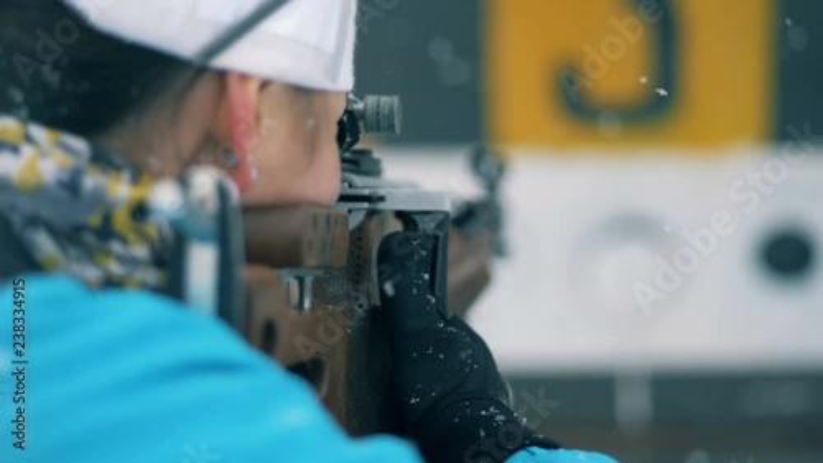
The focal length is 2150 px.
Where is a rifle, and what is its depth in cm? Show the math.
Position in the image: (344, 271)
Edge pixels: (255, 346), (483, 149)
Size in the image = sqrt((483 - 255)^2 + (346 - 149)^2) = 301 px
True size ≈ 17.0 cm
Distance = focal length * true size / size in the image = 2150 * 17.0 / 301 = 121.4 cm
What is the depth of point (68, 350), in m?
0.861
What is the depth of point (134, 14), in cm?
98.1
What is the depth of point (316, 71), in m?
1.088
